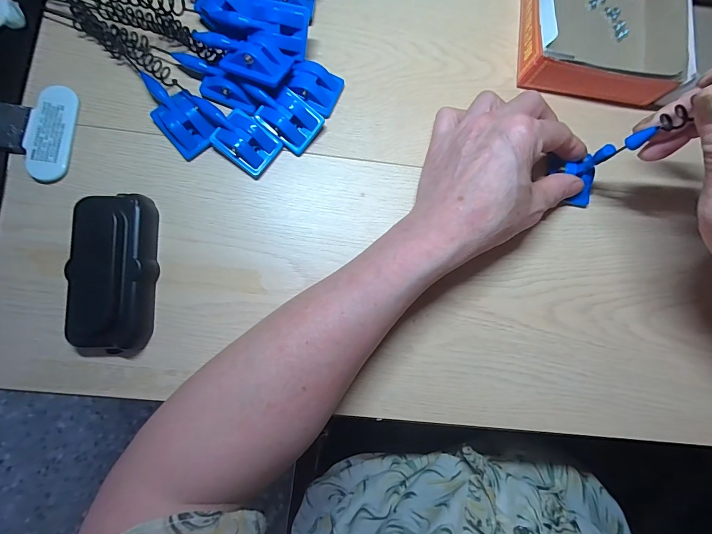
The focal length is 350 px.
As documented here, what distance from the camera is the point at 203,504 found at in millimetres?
174

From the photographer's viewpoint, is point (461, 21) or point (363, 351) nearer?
point (363, 351)

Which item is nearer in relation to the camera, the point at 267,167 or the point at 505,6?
the point at 267,167

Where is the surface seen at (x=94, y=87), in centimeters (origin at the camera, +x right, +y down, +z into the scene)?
(-20.3, -14.0, 26.8)

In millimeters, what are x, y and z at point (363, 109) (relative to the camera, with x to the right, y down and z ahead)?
(6, -128, 280)

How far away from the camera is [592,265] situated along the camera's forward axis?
0.906ft

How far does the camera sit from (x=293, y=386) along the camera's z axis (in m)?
0.189

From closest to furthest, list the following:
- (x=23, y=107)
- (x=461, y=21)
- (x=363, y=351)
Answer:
(x=363, y=351) → (x=23, y=107) → (x=461, y=21)

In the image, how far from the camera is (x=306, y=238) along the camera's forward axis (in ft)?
0.870

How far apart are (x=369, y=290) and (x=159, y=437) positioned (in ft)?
0.454

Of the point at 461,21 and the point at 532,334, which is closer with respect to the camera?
the point at 532,334

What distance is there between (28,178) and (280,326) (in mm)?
230

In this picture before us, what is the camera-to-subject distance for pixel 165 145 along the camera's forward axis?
26.6 centimetres

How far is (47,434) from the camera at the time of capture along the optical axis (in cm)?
87.6

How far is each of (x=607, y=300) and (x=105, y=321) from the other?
0.368 meters

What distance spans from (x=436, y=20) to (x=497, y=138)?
157mm

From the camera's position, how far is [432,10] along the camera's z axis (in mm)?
299

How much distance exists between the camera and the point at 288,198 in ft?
0.877

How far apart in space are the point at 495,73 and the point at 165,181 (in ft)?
0.931

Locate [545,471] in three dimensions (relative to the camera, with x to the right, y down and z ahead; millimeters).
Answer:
(196, 211, 356)

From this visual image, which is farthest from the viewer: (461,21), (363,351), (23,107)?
(461,21)

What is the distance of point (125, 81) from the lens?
0.886ft

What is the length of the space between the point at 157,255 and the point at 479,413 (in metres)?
0.267
